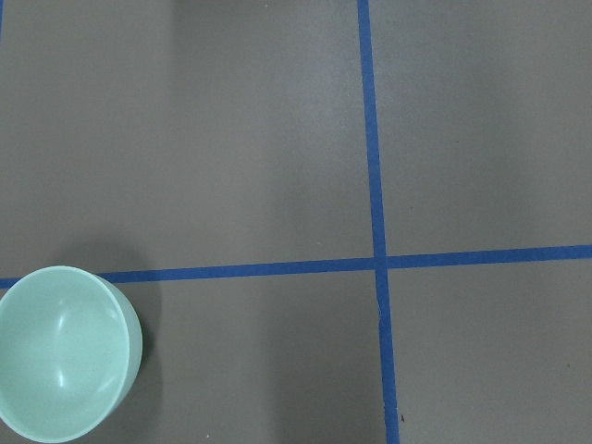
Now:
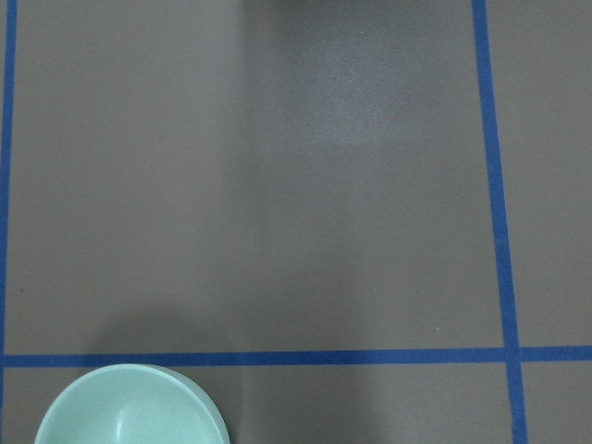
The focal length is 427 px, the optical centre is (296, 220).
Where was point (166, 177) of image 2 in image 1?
[110, 131]
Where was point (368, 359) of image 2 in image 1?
[263, 271]
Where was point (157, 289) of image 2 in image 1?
[100, 220]
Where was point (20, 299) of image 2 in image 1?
out of view
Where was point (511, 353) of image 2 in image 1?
[380, 262]
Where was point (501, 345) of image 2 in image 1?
[372, 255]
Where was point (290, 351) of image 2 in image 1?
[202, 267]
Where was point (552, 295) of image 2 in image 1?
[414, 212]
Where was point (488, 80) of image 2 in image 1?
[365, 39]
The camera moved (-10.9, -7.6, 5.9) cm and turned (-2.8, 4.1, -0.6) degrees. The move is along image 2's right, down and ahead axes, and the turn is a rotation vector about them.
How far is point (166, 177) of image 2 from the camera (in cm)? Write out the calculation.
In image 1: (110, 131)
Lens distortion: small
Without the rotation = (110, 131) rotated by (2.8, -4.1, 0.6) degrees = (71, 103)
Parallax in x = 71 - 166 = -95 px
Pixels from centre = 71 - 296 = -225 px
Depth = (focal length × move right - pixels from centre × move ahead) / parallax = (427 × (-10.9) - (-225) × 5.9) / (-95) = (-4654.3 - (-1327.5)) / (-95) = -3326.8 / (-95) = 35.0 cm
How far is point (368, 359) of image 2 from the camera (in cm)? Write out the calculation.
In image 1: (263, 271)
Lens distortion: small
Without the rotation = (263, 271) rotated by (2.8, -4.1, 0.6) degrees = (232, 250)
Parallax in x = 232 - 368 = -136 px
Pixels from centre = 232 - 296 = -64 px
Depth = (focal length × move right - pixels from centre × move ahead) / parallax = (427 × (-10.9) - (-64) × 5.9) / (-136) = (-4654.3 - (-377.6)) / (-136) = -4276.7 / (-136) = 31.4 cm
